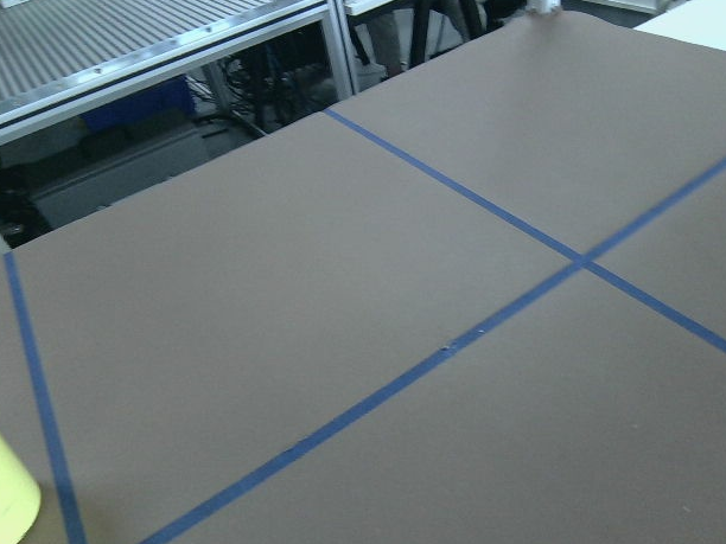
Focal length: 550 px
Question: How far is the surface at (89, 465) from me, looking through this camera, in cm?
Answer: About 36.7 centimeters.

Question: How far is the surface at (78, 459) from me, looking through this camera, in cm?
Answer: About 37.1 centimeters.

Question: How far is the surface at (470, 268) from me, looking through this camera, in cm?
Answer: About 49.3 centimeters.

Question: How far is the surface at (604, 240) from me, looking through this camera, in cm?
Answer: About 50.4 centimeters.

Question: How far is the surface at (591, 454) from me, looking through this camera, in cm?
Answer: About 33.1 centimeters.

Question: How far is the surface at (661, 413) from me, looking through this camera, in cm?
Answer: About 34.8 centimeters.

